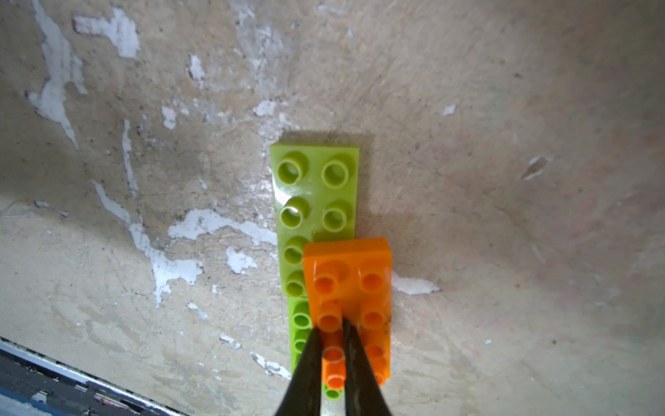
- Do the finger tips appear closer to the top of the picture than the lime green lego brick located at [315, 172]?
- No
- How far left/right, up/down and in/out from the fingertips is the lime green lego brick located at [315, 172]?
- Left: 0.006 meters, then up: 0.061 meters, then forward: 0.017 meters
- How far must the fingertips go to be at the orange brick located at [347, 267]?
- About 0.032 meters
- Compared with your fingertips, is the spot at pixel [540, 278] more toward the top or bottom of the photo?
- Top
